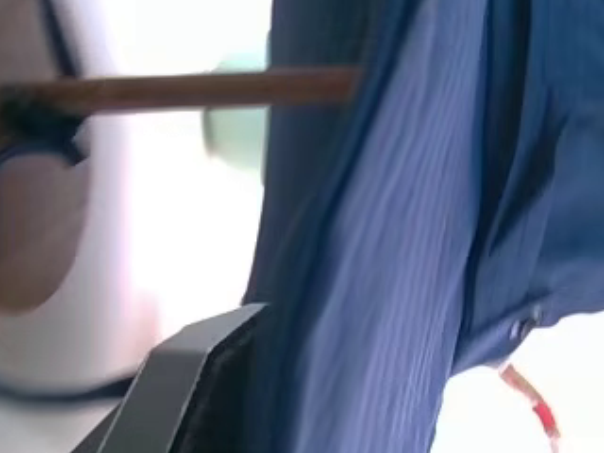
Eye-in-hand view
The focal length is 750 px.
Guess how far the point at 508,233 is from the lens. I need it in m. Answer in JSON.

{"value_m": 0.187}

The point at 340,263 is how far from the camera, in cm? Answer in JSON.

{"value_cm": 6.9}

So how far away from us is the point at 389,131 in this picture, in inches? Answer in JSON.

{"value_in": 2.9}

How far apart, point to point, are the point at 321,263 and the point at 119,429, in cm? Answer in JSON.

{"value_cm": 2.3}

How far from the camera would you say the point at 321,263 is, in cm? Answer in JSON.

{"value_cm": 6.8}

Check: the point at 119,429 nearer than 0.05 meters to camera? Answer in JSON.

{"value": false}

